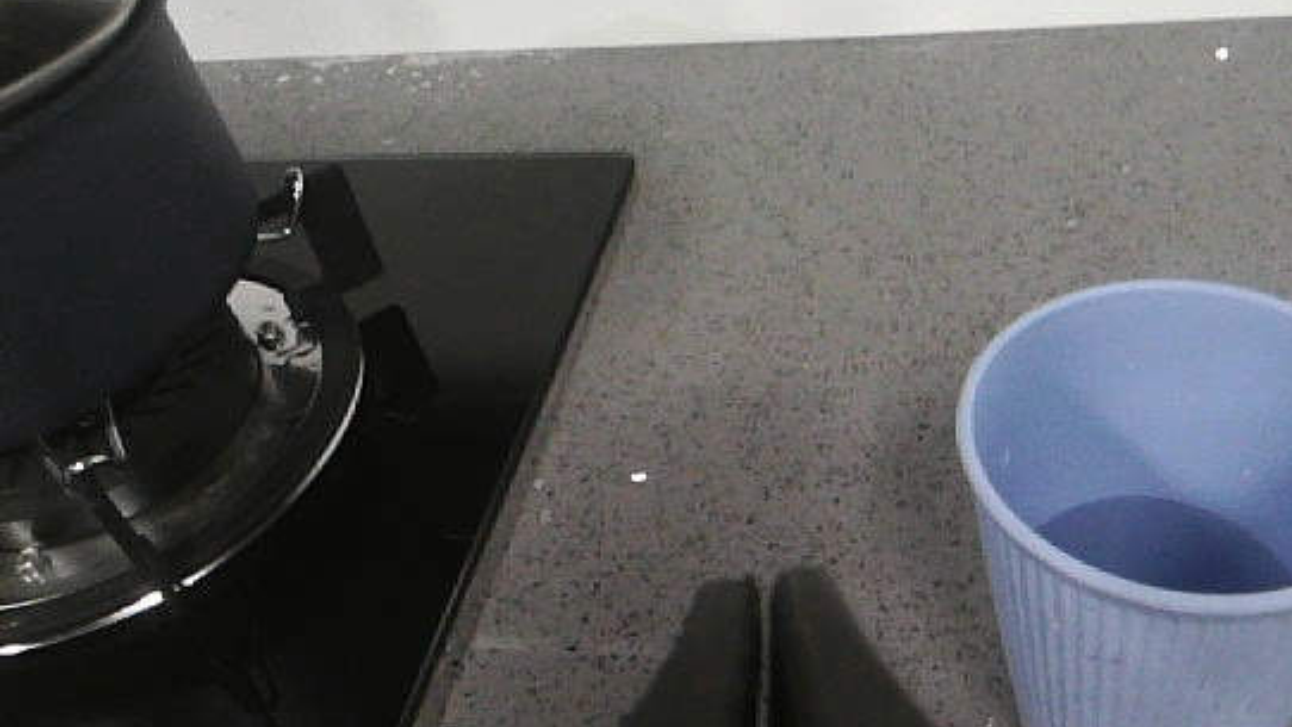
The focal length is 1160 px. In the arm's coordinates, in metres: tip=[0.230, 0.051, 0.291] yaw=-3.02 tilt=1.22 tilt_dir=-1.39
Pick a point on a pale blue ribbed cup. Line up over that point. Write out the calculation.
Pale blue ribbed cup: at (1193, 539)
Going straight down, the gripper lands: below the image
Gap right in the image ≈ 0.079 m
Gap up in the image ≈ 0.103 m
Image right, in the arm's axes = (cos(yaw), sin(yaw)) = (cos(-3.02), sin(-3.02)) = (-0.993, -0.121)
Image up, in the arm's axes = (-sin(yaw), cos(yaw)) = (0.121, -0.993)
Move = gap right × image right + gap up × image up = 0.079 × (-0.993, -0.121) + 0.103 × (0.121, -0.993) = (-0.066, -0.112) m
Target = tip + move = (0.230, 0.051) + (-0.066, -0.112) = (0.164, -0.061) m
Distance to move = √((-0.066)² + (-0.112)²) = 0.130 m
Lined up before the move (within 0.02 m)? 0.130 ≥ 0.02, so no
